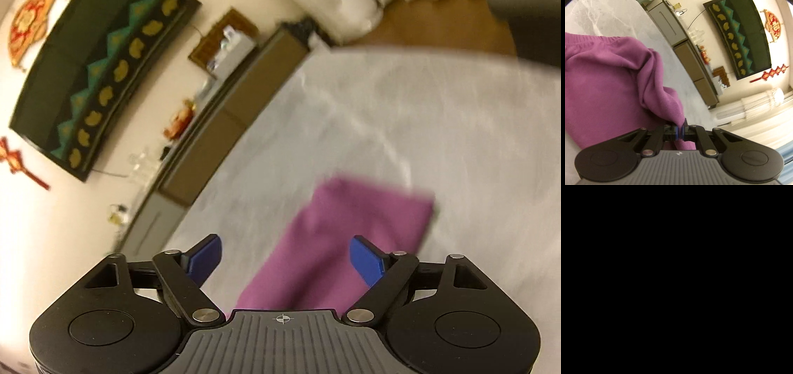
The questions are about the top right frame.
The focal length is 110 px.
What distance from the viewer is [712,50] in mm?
1573

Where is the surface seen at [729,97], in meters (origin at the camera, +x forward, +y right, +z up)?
(2.108, 1.041, 0.000)

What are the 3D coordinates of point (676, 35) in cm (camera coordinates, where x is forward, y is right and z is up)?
(119.8, -4.9, 77.7)

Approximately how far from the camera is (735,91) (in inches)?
78.69

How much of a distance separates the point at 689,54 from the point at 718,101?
92.7 cm

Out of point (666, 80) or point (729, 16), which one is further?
point (729, 16)

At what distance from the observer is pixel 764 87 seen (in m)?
1.769

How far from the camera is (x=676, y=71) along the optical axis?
1.615 feet

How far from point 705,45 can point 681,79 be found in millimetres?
1327

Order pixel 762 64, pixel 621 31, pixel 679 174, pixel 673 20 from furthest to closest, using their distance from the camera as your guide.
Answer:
1. pixel 762 64
2. pixel 673 20
3. pixel 621 31
4. pixel 679 174

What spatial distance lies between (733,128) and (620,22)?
2286 mm

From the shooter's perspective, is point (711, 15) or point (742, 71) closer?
point (711, 15)

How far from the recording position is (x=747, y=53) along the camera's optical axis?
1.379 m

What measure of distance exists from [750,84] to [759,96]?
1.029 ft

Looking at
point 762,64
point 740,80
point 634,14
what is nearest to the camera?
point 634,14

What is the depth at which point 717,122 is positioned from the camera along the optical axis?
2023 mm

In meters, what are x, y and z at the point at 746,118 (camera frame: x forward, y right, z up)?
(1.746, 1.271, -0.408)

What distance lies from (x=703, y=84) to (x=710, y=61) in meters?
0.467

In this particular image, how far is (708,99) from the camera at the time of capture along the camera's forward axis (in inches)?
68.40

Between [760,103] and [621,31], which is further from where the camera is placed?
[760,103]

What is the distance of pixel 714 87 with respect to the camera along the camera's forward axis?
1587mm

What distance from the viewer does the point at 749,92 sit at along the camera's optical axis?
1.931 meters

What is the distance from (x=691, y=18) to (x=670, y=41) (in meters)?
0.544
